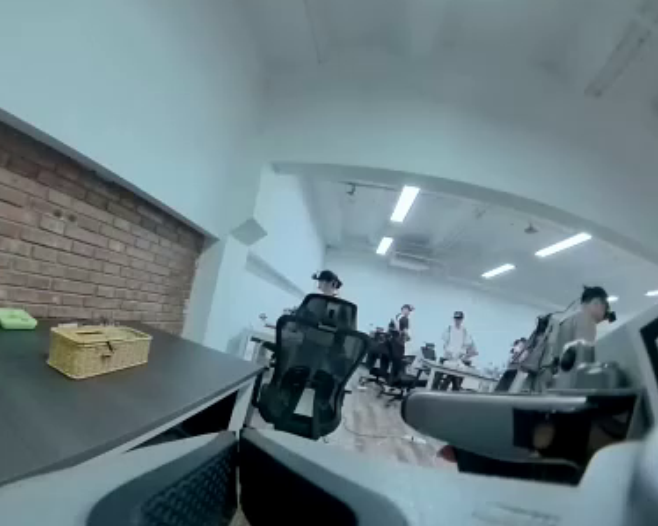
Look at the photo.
- How far are pixel <190, 210> and the box near <99, 352> from each other (m)? Reply in plain English.
- roughly 1.16 meters
- Please report the distance between the lens and the box near <99, 352>. I need it in m. Reply in plain English.
- It's roughly 0.45 meters from the lens.
- Where along the depth axis is pixel <81, 333>, counting from the camera (m)? Reply in plain English.
- It's about 0.45 meters away.
